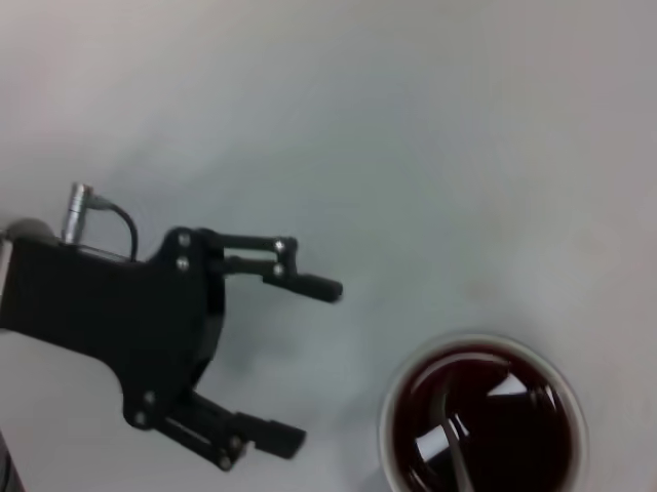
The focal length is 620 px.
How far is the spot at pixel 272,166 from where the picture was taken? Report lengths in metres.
0.381
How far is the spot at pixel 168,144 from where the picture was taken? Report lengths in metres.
0.399
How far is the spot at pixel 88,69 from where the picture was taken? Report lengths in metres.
0.426
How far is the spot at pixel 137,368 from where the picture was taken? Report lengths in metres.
0.266
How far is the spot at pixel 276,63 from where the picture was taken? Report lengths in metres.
0.398
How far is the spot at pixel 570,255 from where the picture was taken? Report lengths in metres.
0.332
